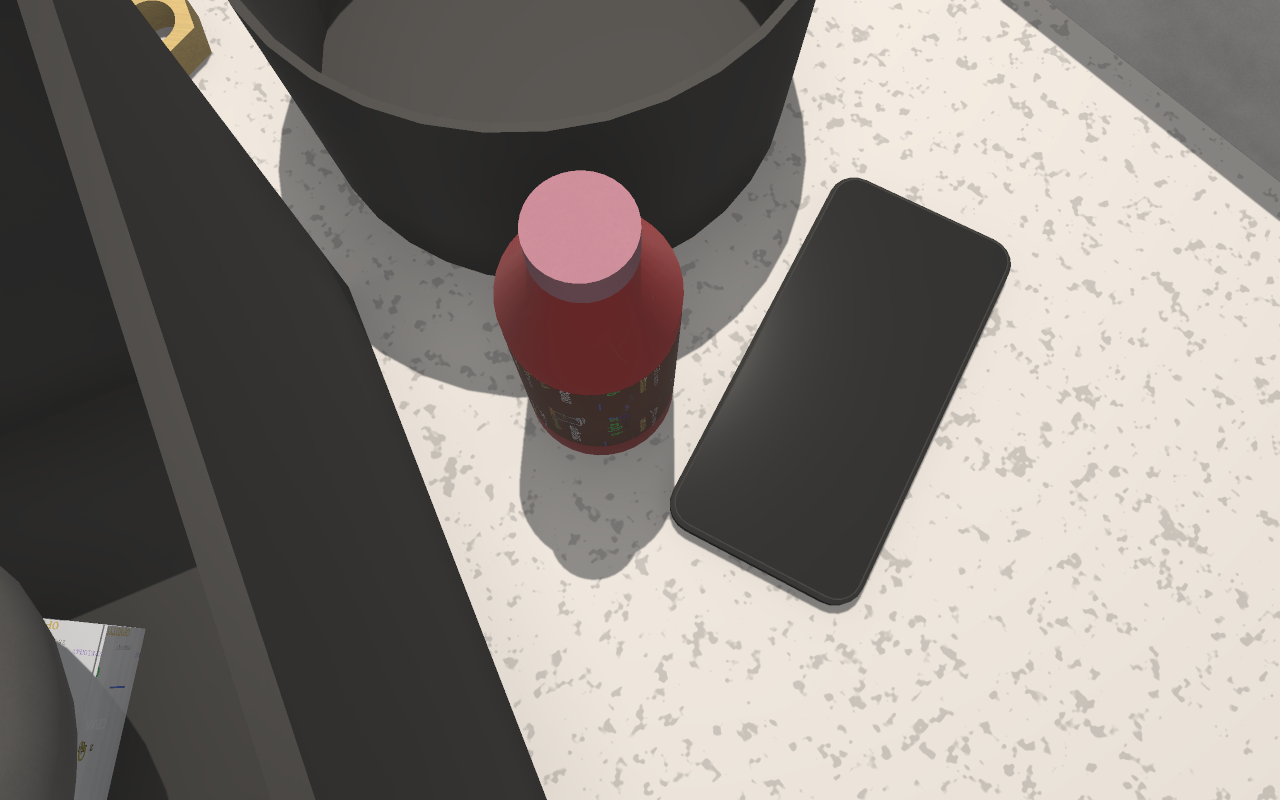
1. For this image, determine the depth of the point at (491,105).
The camera is 402mm from the point at (491,105).
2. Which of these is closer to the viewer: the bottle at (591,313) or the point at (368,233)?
Looks like the bottle at (591,313).
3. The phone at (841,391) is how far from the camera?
Approximately 366mm.
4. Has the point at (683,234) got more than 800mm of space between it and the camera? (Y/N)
N
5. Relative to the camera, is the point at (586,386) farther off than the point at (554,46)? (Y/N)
N
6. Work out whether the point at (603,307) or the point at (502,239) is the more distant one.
The point at (502,239).
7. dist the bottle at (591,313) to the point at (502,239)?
That's roughly 104mm.
